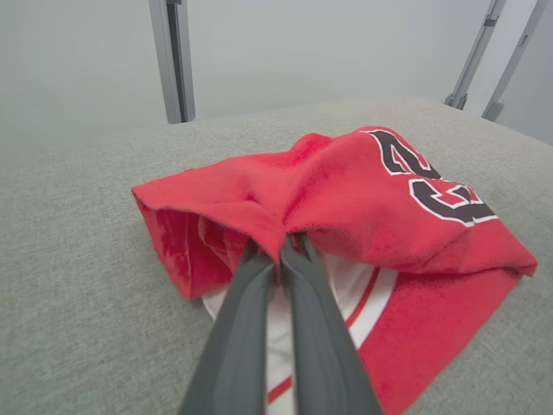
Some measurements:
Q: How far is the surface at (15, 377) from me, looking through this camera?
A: 12.1 cm
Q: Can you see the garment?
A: yes
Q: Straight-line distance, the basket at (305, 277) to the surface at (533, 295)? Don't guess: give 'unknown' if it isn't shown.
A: unknown
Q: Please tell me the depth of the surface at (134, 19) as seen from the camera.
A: 48.1 cm
